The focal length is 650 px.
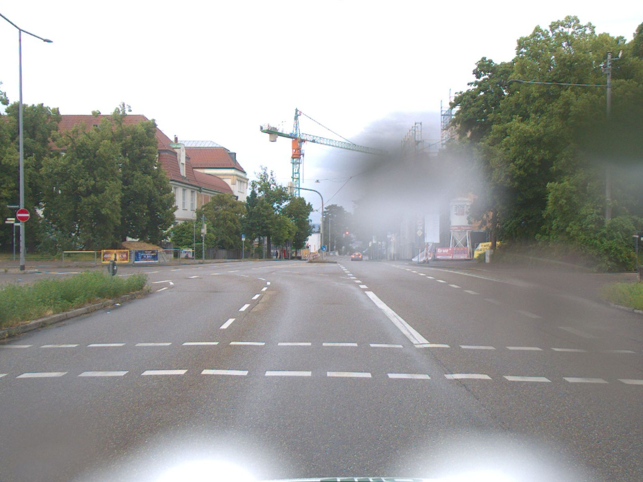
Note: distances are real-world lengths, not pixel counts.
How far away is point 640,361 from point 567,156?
98.4 ft

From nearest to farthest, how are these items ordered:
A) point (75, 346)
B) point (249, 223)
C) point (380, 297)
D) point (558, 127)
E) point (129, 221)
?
point (75, 346) < point (380, 297) < point (558, 127) < point (129, 221) < point (249, 223)

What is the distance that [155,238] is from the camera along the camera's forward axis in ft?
200

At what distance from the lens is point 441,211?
76389 mm

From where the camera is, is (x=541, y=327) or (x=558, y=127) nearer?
(x=541, y=327)

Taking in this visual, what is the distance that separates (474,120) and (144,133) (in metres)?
29.7

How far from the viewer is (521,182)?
1650 inches

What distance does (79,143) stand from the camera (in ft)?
163

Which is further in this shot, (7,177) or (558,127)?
(7,177)

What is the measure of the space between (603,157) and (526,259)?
7.67 m

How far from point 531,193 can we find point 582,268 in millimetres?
6610

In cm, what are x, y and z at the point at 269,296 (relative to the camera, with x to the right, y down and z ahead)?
(-146, 147, 1825)

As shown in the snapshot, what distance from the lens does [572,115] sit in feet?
118

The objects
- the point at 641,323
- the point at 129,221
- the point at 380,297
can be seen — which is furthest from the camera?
the point at 129,221

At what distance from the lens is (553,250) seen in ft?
124

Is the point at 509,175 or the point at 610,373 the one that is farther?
the point at 509,175

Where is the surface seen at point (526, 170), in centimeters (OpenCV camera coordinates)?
(1244, -405, 3903)

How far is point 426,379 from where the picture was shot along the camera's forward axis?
732 centimetres

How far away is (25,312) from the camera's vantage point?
12021 millimetres

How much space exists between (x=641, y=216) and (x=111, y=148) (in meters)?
39.3

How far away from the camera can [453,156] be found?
52856 millimetres

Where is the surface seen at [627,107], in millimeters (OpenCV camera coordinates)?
(17545, -7271, 36703)

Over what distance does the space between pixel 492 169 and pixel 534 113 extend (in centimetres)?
414
